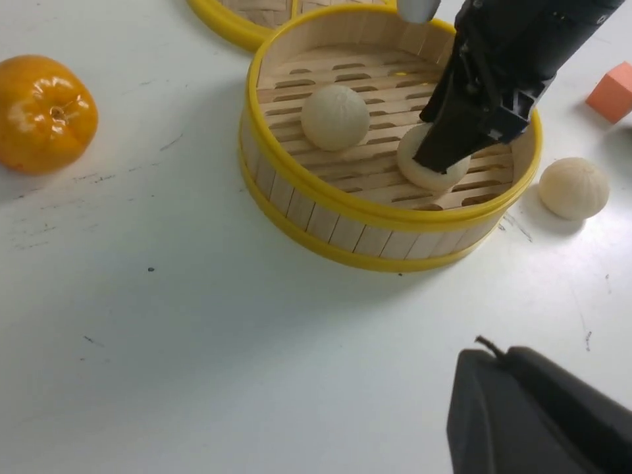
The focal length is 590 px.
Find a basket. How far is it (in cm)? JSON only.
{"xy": [338, 198], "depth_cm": 36.9}
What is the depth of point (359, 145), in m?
0.434
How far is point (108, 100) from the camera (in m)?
0.482
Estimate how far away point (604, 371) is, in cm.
40.5
